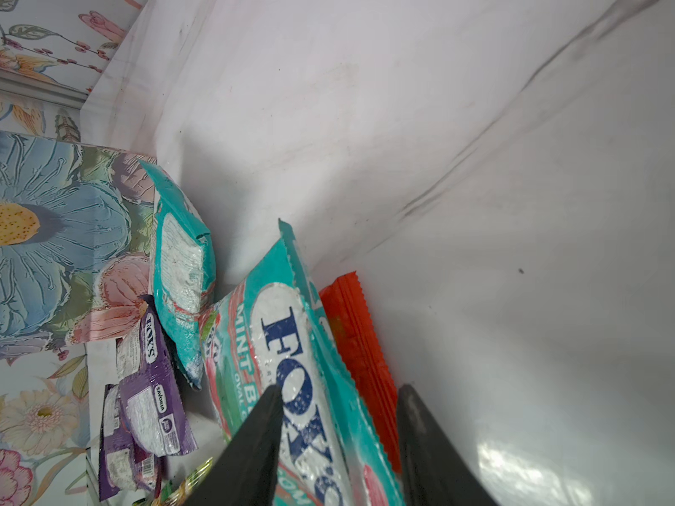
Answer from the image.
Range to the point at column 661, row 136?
Roughly 81 millimeters
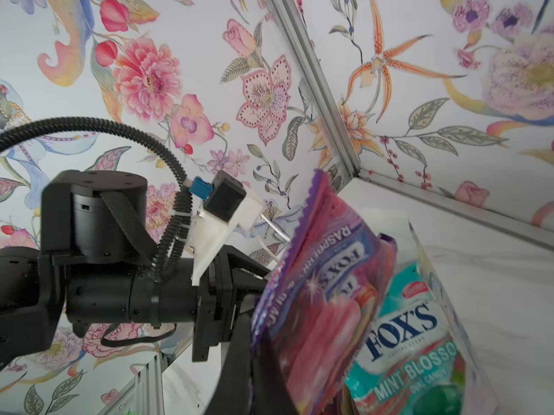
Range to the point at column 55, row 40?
Roughly 315 millimeters
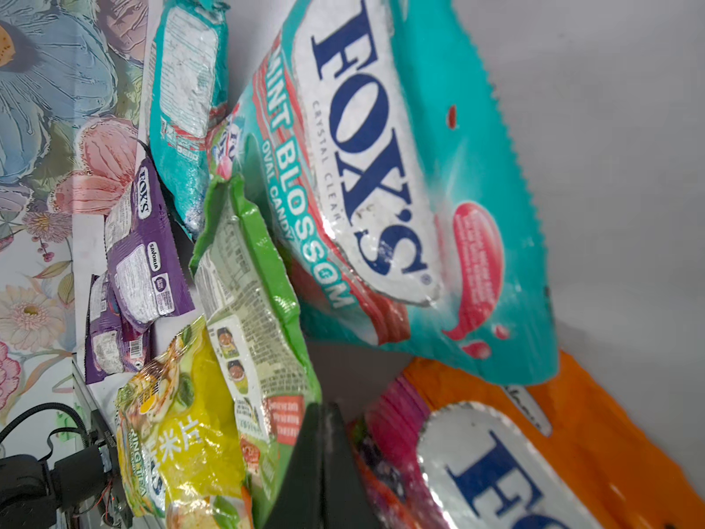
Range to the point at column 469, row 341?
Roughly 83 millimeters
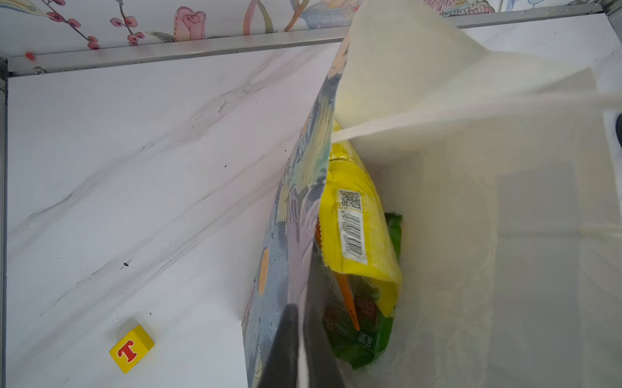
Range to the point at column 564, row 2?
Roughly 564 millimeters
